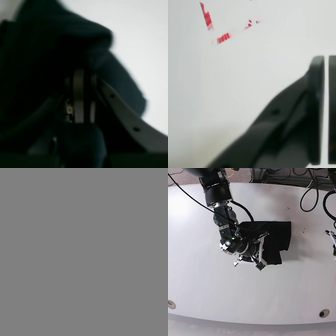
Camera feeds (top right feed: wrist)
So how far away from us is pixel (216, 60) in this picture? Use inches. Roughly is fine. 14 inches
What's the depth of pixel (190, 146) in this frame? Use inches. Roughly is fine. 16 inches
Need depth of pixel (228, 34) from the camera. Use inches. Roughly is fine. 14 inches
I'd like the distance from the camera to pixel (172, 58). Use inches. Roughly is fine. 17 inches
Distance of pixel (251, 67) from the lens? Use inches. Roughly is fine. 13 inches
Estimate depth: pixel (197, 36). Use inches. Roughly is fine. 15 inches
Estimate how far from the lens pixel (199, 163) is. Use inches. Roughly is fine. 15 inches
